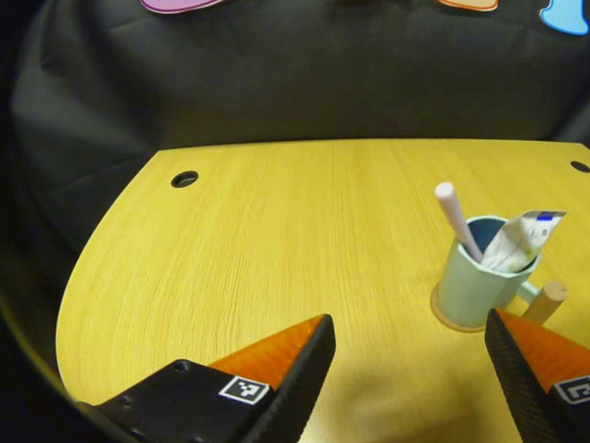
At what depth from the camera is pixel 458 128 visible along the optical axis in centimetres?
55.6

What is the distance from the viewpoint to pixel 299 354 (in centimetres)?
11.5

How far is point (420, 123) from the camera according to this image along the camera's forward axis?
1.834 feet

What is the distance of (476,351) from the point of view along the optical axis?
22.2cm

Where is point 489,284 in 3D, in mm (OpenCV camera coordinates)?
(141, 59, 184)

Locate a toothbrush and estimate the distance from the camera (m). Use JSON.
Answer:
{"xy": [456, 215], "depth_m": 0.168}

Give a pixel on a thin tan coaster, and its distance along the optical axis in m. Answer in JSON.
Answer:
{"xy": [448, 322], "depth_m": 0.251}

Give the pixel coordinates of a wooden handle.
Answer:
[546,301]

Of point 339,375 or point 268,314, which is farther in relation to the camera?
point 268,314

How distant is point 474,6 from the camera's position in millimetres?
346

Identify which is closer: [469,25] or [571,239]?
[571,239]

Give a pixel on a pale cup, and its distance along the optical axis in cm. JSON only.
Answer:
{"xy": [469, 291], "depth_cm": 20.3}

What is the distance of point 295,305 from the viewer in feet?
1.002

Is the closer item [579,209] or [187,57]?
[579,209]

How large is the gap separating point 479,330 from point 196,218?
40.7 centimetres

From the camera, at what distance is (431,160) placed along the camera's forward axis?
0.515 metres

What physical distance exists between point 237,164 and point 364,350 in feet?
1.443

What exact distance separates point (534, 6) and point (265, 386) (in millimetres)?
775

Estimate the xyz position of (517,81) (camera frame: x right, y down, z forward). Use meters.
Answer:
(0.456, -0.360, 0.444)

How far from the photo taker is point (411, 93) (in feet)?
1.669

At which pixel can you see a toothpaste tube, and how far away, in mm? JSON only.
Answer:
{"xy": [520, 240], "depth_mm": 153}

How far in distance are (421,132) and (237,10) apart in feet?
1.597
